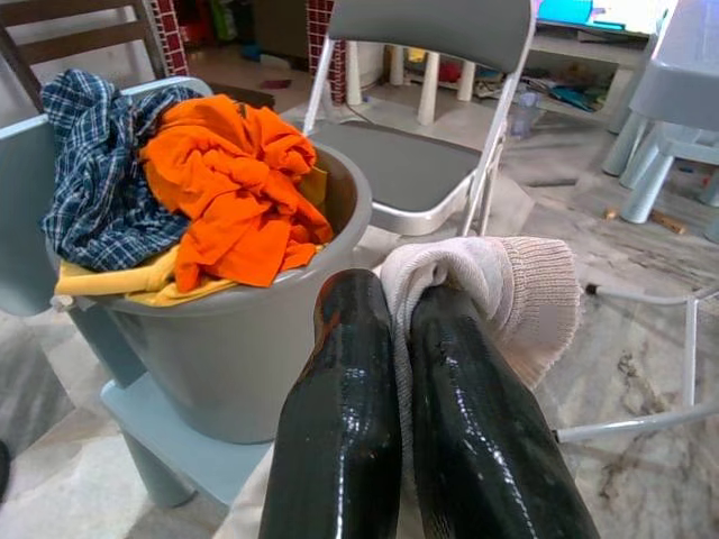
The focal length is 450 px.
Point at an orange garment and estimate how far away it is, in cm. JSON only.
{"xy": [226, 163], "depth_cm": 40.9}
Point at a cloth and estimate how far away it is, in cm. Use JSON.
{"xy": [106, 224], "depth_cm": 40.1}
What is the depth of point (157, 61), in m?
1.217
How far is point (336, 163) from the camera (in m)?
0.548
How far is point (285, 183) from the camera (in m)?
0.440
